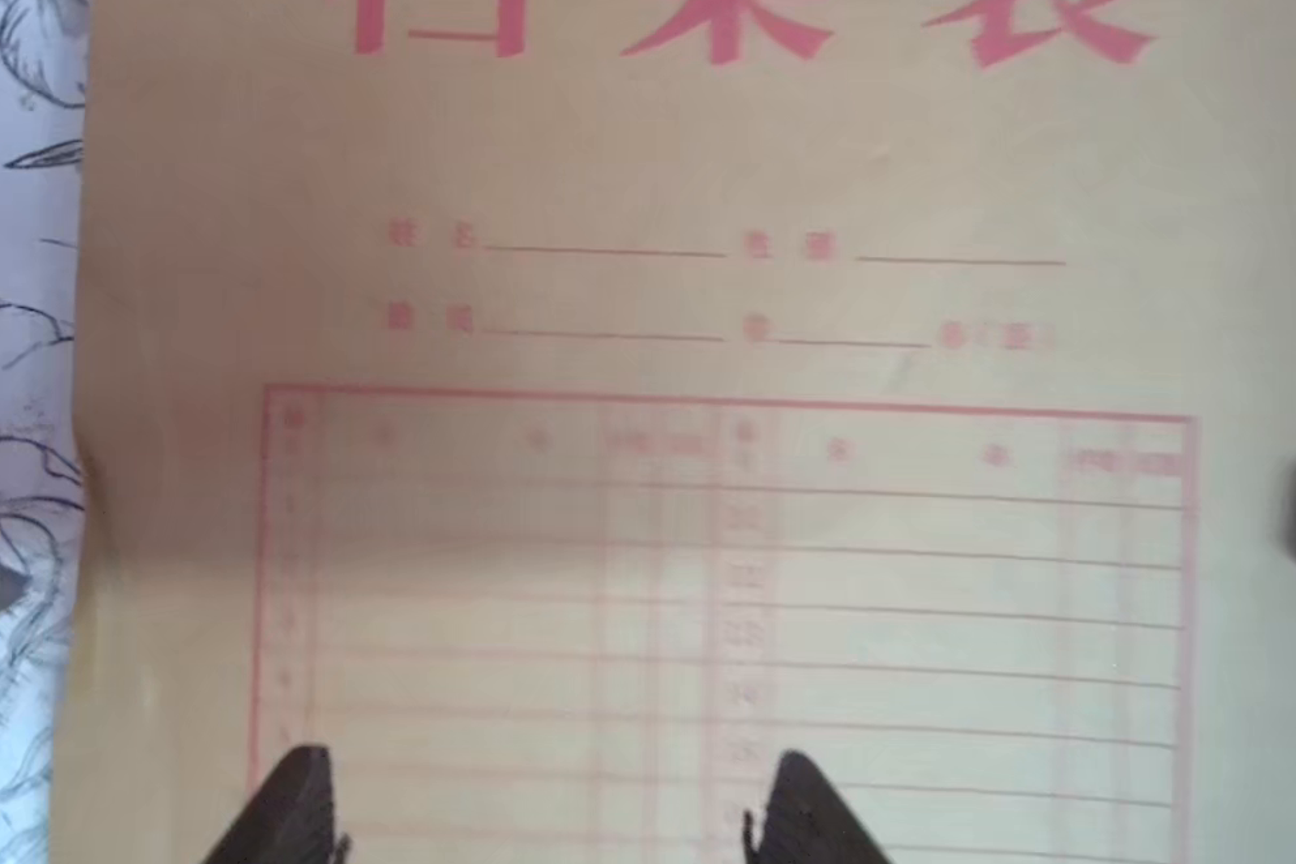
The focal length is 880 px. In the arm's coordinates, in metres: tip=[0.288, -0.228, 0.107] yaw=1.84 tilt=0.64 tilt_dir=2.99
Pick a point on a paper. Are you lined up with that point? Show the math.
Paper: pixel (757, 137)
Spot straight below the gripper: (439, 631)
Offset right in the picture ≈ 0.050 m
Offset up in the picture ≈ 0.085 m
Picture right, in the arm's axes = (cos(yaw), sin(yaw)) = (cos(1.84), sin(1.84)) = (-0.266, 0.964)
Picture up, in the arm's axes = (-sin(yaw), cos(yaw)) = (-0.964, -0.266)
Move = offset right × picture right + offset up × picture up = 0.050 × (-0.266, 0.964) + 0.085 × (-0.964, -0.266) = (-0.095, 0.026) m
New position = tip + move = (0.288, -0.228) + (-0.095, 0.026) = (0.193, -0.202) m
Length of the move = √((-0.095)² + 0.026²) = 0.098 m
Lined up (within 0.02 m)? 0.098 ≥ 0.02, so no
